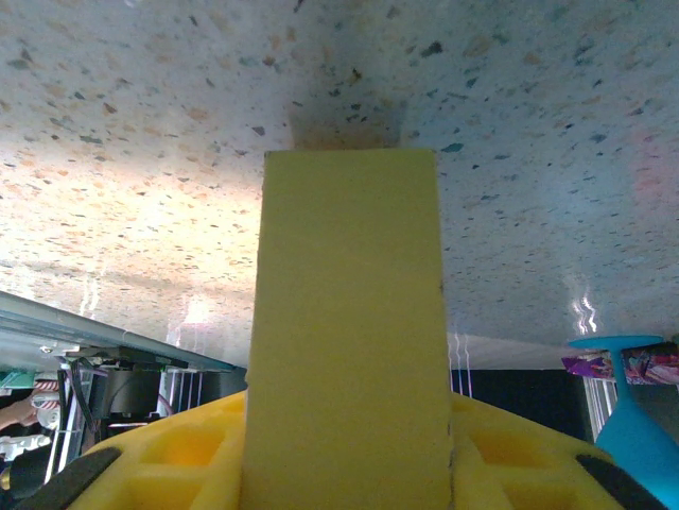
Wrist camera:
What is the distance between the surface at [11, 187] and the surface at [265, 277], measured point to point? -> 80 mm
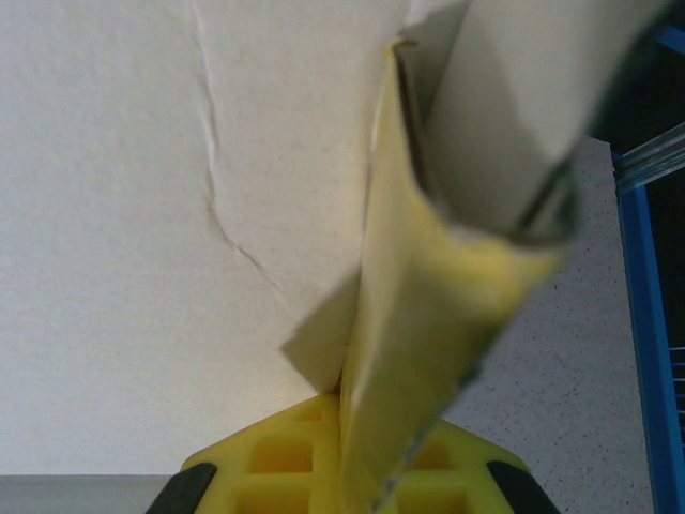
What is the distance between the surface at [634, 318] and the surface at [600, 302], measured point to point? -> 60 mm
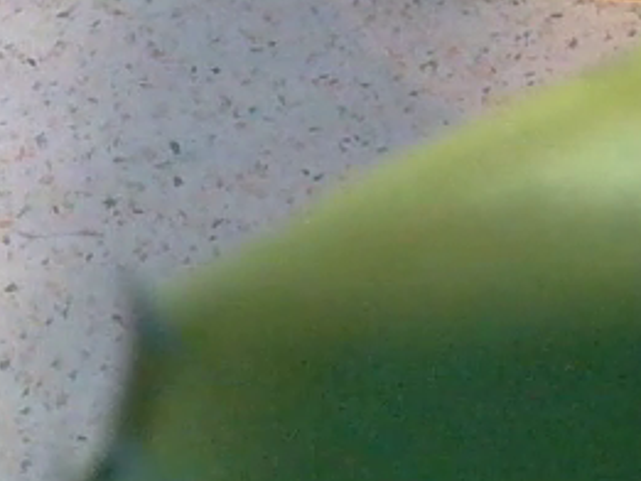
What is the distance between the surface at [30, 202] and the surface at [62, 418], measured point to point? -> 70 mm
